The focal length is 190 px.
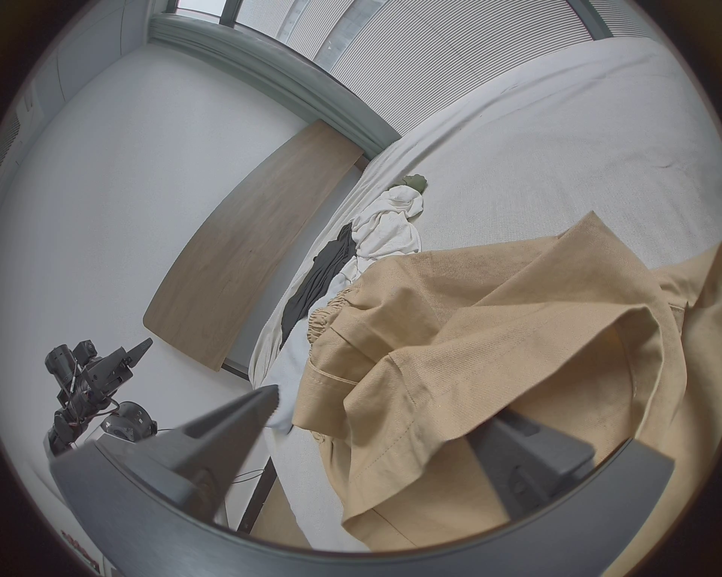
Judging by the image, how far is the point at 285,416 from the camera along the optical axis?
0.260 metres

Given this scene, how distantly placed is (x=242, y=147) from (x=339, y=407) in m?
1.282

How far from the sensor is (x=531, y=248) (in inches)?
4.15

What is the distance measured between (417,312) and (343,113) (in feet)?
4.362

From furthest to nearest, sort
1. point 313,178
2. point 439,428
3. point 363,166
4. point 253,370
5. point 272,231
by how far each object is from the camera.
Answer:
point 363,166
point 313,178
point 272,231
point 253,370
point 439,428

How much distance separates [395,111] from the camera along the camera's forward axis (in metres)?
0.913

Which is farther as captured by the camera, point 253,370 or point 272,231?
point 272,231

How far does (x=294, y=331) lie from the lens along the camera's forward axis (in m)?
0.388

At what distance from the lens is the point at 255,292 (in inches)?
30.26

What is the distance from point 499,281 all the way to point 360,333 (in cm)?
10.5

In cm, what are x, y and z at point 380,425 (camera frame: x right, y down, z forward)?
(1.2, 7.9, 9.9)

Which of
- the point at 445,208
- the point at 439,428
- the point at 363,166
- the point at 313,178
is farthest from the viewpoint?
the point at 363,166

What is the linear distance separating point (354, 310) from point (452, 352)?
0.082 m

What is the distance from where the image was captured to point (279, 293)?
0.872m

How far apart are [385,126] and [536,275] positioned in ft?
4.290

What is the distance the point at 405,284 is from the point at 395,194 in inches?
11.03

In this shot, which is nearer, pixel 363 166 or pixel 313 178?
pixel 313 178

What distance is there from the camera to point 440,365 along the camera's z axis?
0.257 feet

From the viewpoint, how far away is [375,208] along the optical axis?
1.170 feet

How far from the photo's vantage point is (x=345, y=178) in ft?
3.798

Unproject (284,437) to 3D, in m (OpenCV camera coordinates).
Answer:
(-0.125, 0.246, 0.261)

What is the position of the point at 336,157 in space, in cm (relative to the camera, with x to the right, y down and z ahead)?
(-14.5, -80.0, 104.9)

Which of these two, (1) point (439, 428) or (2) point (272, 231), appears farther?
(2) point (272, 231)
